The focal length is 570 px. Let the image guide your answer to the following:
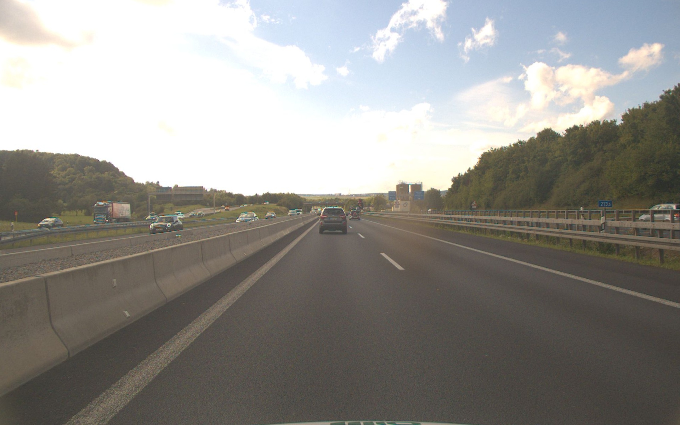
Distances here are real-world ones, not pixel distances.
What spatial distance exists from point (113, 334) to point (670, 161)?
180 ft

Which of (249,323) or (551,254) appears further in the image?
(551,254)

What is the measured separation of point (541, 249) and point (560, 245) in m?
1.61

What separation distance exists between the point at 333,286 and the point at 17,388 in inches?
288

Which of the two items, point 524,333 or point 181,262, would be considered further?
point 181,262

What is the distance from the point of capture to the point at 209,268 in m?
13.0

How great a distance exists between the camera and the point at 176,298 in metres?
9.77

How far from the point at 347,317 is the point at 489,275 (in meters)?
6.27

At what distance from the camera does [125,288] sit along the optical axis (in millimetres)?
7858

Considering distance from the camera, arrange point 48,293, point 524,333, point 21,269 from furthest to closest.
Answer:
point 21,269 > point 524,333 > point 48,293

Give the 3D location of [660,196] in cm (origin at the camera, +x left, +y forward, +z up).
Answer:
(-2917, 5294, 111)

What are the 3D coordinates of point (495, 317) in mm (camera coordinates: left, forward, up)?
(-2186, 8343, -1513)

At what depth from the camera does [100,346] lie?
21.0 feet

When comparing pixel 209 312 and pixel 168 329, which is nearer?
pixel 168 329

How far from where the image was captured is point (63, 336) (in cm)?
587

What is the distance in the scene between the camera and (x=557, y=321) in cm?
812

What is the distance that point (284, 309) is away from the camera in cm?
894

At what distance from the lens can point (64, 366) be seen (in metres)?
5.55

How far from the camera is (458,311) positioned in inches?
352

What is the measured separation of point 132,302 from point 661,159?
54.4 meters

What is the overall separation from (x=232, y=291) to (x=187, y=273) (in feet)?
3.39

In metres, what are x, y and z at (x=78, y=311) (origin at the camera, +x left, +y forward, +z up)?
(3.01, 6.43, -1.10)

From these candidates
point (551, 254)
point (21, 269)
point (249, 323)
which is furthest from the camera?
point (551, 254)
